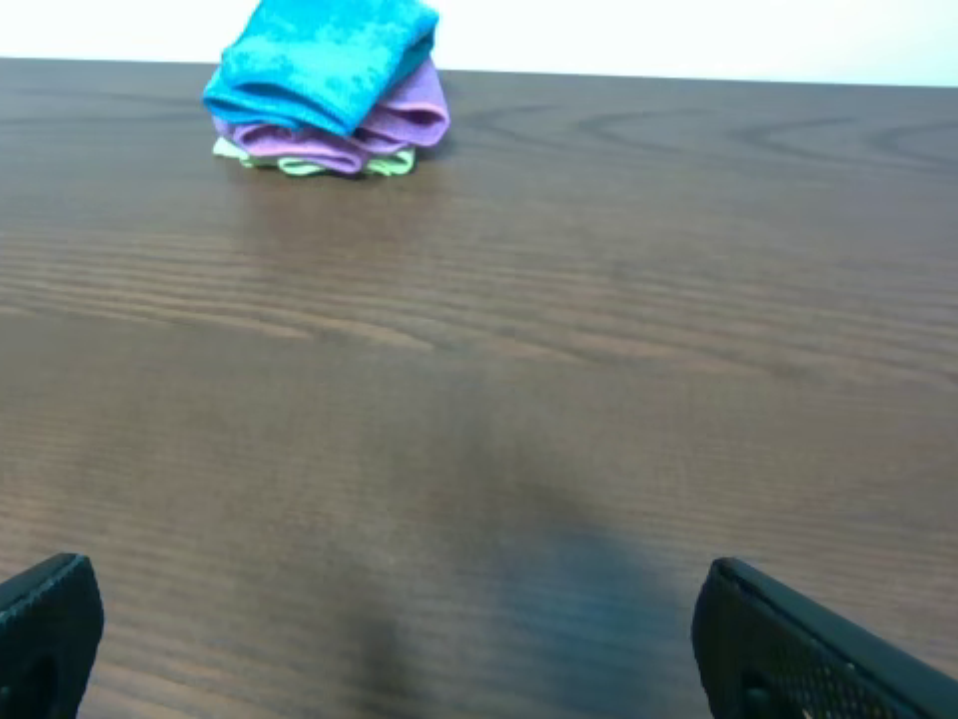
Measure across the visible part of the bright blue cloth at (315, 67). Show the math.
True size: about 12.3 cm
Edges: (218, 67), (414, 67)
Size in the image = 414 - 218 = 196 px
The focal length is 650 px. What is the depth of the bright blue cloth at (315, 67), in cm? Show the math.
Depth = focal length * true size / size in the image = 650 * 12.3 / 196 = 40.8 cm
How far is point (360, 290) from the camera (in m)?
0.355
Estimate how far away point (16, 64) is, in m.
0.605
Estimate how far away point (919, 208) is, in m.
0.396
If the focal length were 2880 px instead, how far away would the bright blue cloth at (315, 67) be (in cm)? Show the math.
Depth = focal length * true size / size in the image = 2880 * 12.3 / 196 = 180.7 cm
